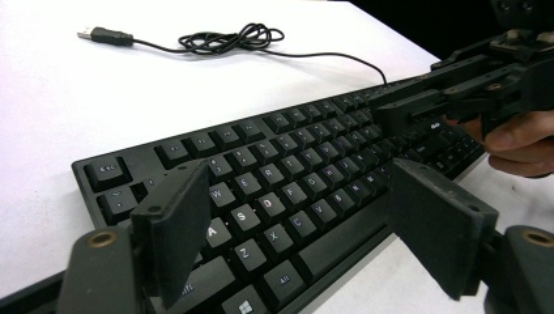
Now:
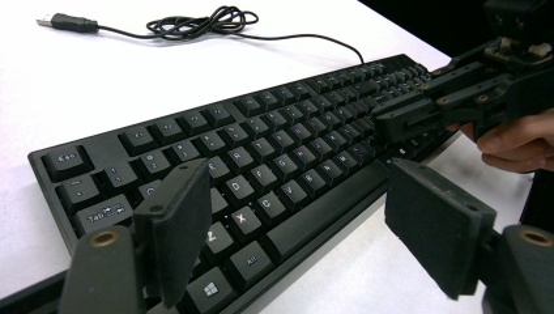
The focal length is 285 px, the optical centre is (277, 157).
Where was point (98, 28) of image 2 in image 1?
[133, 41]
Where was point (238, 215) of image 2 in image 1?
[270, 233]
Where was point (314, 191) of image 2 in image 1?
[343, 211]
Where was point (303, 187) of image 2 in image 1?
[333, 207]
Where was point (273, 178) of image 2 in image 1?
[304, 196]
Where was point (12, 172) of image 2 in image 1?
[54, 179]
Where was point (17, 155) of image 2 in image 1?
[59, 162]
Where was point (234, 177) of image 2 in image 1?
[266, 194]
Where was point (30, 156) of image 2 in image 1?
[74, 165]
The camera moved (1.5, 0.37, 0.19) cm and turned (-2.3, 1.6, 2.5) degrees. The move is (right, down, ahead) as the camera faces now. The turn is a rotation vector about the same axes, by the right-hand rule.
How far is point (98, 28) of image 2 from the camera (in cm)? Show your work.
Same point in image 1: (133, 41)
Lens distortion: small
Without the rotation = (133, 41) rotated by (2.3, -1.6, -2.5) degrees = (115, 32)
Disparity in x = 115 - 98 = 17 px
Pixels from centre = 115 - 277 = -162 px
Depth = (focal length · move right - pixels from centre · move ahead) / disparity = (285 · 1.5 - (-162) · 0.19) / 17 = (427.5 - (-30.78)) / 17 = 458.28 / 17 = 27.0 cm
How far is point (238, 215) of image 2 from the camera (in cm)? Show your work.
Same point in image 1: (270, 233)
Lens distortion: small
Without the rotation = (270, 233) rotated by (2.3, -1.6, -2.5) degrees = (265, 221)
Disparity in x = 265 - 238 = 27 px
Pixels from centre = 265 - 277 = -12 px
Depth = (focal length · move right - pixels from centre · move ahead) / disparity = (285 · 1.5 - (-12) · 0.19) / 27 = (427.5 - (-2.28)) / 27 = 429.78 / 27 = 15.9 cm
